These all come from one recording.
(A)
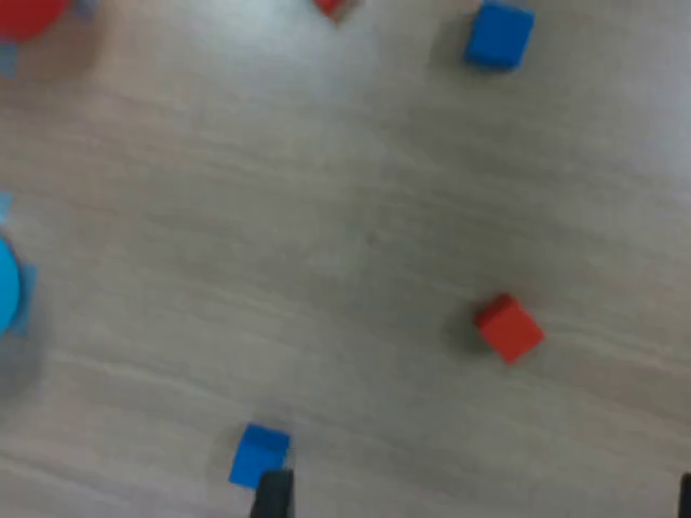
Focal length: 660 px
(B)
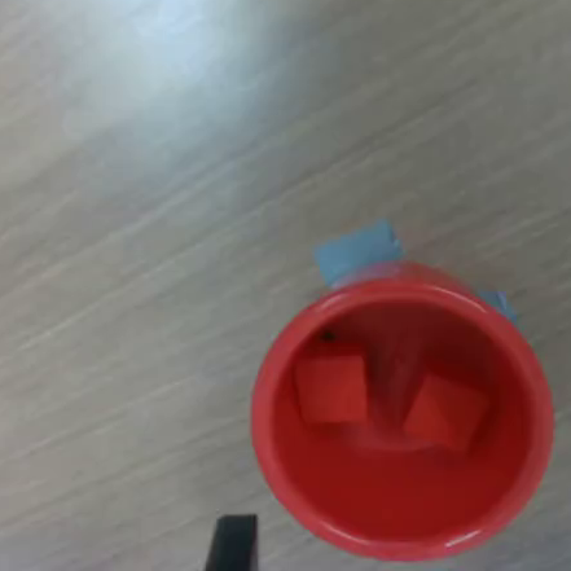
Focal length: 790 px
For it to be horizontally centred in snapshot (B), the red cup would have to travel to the left.
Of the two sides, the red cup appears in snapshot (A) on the left.
